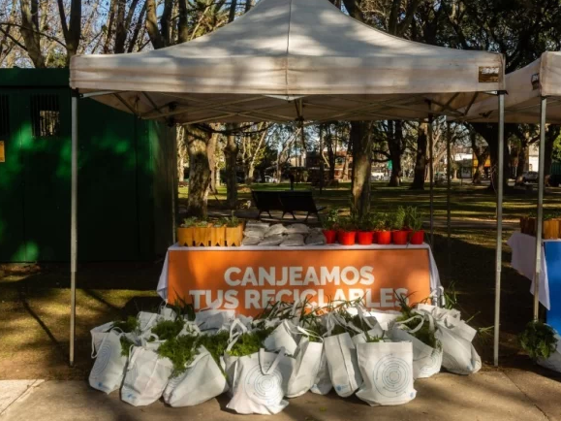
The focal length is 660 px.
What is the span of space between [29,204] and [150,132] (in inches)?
83.9

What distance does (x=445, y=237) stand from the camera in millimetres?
13685

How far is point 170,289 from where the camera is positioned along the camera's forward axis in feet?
20.6

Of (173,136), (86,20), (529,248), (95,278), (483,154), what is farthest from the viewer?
(483,154)

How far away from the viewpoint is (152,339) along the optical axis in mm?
5019

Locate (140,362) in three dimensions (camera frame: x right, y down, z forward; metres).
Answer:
(-1.03, 1.11, 4.86)

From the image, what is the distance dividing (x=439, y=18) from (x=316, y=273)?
77.9ft

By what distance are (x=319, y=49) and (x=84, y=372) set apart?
335 centimetres

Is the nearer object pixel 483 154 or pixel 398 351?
pixel 398 351

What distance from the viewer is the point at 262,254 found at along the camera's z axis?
249 inches

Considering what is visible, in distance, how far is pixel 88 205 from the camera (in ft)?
33.0

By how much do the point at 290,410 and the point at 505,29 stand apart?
2715 centimetres

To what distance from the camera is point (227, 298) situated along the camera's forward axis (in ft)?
20.8

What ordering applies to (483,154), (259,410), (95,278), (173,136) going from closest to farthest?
1. (259,410)
2. (95,278)
3. (173,136)
4. (483,154)

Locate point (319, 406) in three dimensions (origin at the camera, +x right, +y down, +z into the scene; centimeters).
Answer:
(28, 141, 474)

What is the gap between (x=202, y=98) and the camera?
6719 mm

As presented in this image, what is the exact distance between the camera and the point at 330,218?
6629 mm

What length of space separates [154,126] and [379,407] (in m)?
6.84

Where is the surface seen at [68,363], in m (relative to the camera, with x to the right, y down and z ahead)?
(-1.84, 1.33, 5.79)

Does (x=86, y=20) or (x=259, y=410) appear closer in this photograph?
(x=259, y=410)

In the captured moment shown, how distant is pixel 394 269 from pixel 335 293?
61 cm

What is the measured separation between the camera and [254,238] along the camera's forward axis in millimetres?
6531
